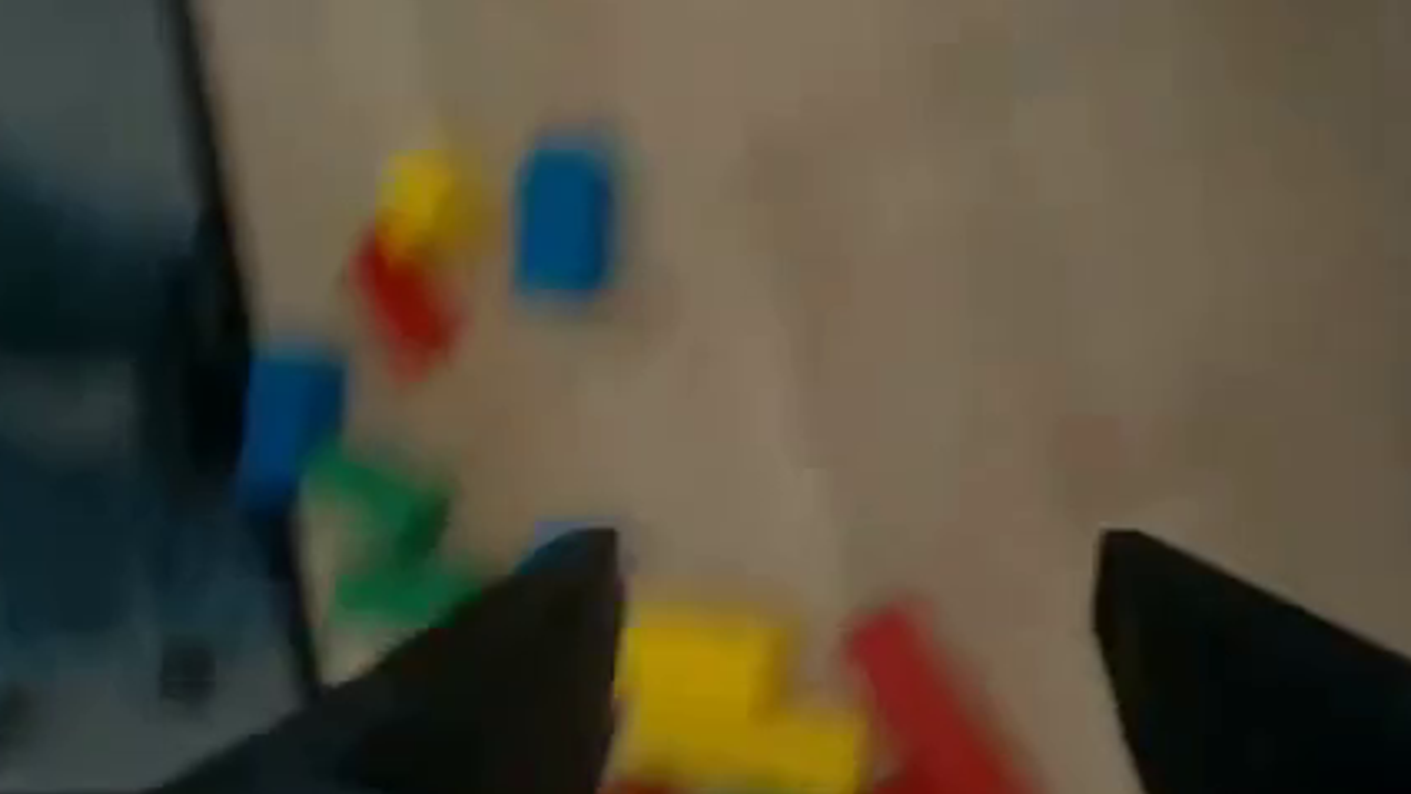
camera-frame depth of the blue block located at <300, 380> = 18.1 inches
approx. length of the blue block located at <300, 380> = 2.7 inches
